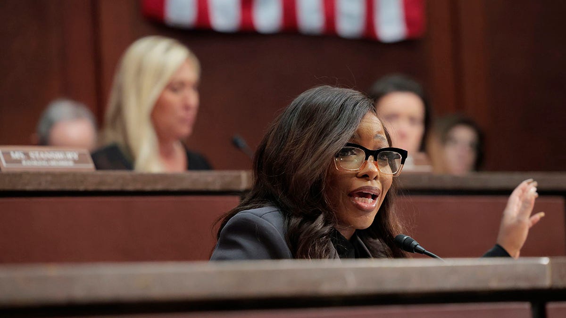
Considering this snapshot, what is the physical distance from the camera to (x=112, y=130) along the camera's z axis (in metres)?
7.57

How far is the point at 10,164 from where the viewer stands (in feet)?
18.5

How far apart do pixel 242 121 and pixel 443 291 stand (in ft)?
30.1

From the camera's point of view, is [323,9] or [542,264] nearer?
[542,264]

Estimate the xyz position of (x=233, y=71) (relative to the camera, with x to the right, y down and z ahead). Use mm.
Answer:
(-366, -649, 11344)

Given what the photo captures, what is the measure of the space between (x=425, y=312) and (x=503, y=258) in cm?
15

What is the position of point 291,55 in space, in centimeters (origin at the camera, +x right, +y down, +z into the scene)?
(7, -79, 1159)

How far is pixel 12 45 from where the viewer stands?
10.2 m

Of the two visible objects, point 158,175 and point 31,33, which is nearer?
point 158,175

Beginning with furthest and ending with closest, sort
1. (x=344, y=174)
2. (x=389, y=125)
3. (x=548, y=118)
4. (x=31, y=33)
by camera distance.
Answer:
(x=548, y=118), (x=31, y=33), (x=389, y=125), (x=344, y=174)

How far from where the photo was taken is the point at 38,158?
583 cm

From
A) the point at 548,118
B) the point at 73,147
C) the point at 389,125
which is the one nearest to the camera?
the point at 389,125

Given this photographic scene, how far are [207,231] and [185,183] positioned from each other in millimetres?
223

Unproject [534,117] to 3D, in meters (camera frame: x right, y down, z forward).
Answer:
(2.00, -0.33, 12.16)

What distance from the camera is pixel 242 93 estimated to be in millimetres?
11414

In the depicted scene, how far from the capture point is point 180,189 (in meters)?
5.81

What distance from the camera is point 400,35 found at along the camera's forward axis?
38.4 ft

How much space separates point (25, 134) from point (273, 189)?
6.34m

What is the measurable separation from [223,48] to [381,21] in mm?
1250

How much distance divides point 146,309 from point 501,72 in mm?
10251

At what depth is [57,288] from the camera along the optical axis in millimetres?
1937

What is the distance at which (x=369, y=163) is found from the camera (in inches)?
158

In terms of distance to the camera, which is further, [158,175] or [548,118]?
[548,118]
